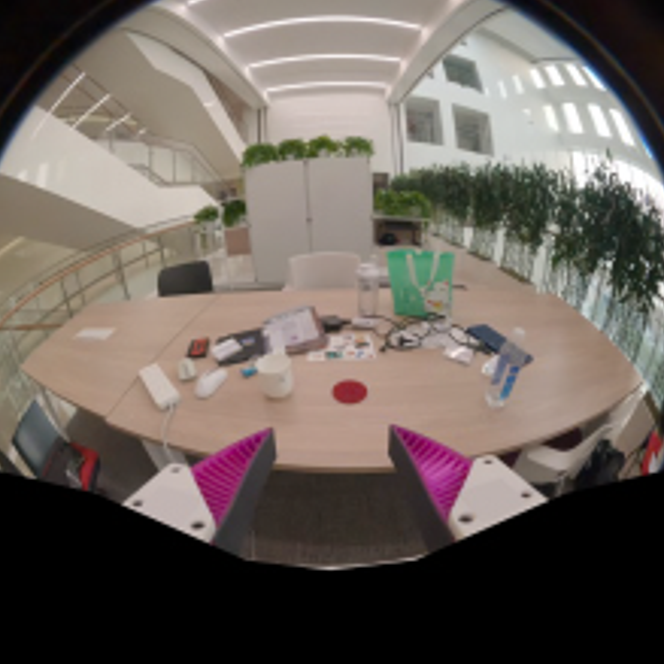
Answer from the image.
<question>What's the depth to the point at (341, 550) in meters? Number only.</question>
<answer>1.047</answer>
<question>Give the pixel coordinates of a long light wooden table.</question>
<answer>(356, 416)</answer>
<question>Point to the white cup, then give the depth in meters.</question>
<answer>(277, 377), 0.612 meters</answer>
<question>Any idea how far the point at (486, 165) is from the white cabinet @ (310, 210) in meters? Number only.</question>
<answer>2.604</answer>
